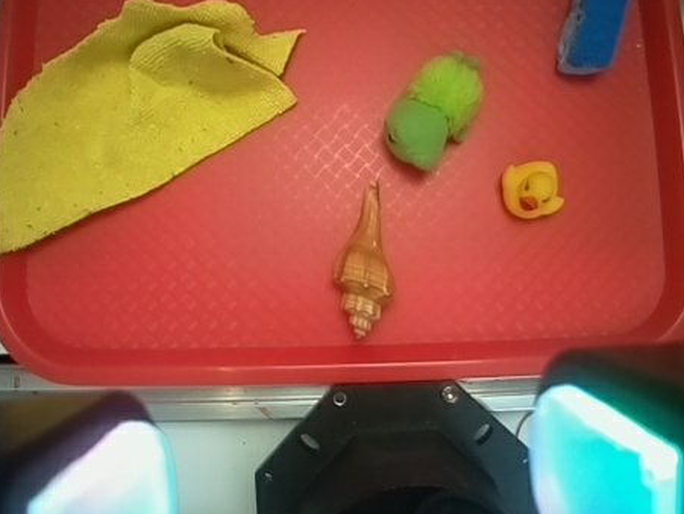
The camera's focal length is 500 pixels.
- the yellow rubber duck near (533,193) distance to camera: 26.7 cm
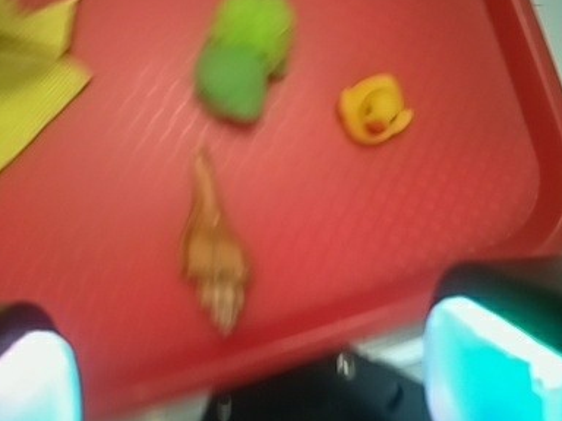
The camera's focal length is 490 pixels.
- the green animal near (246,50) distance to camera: 20.7 cm
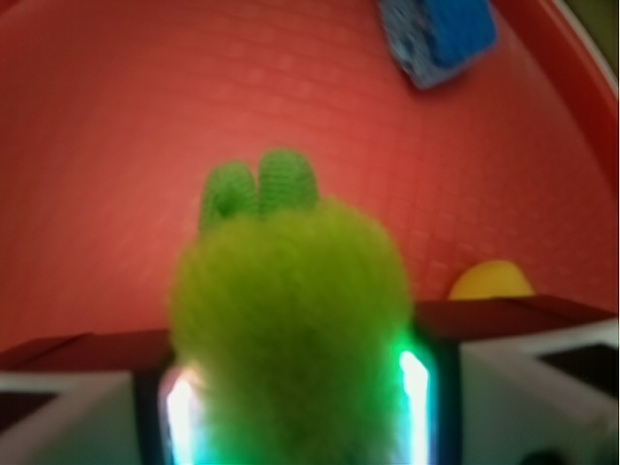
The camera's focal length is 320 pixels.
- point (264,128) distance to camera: 9.9 cm
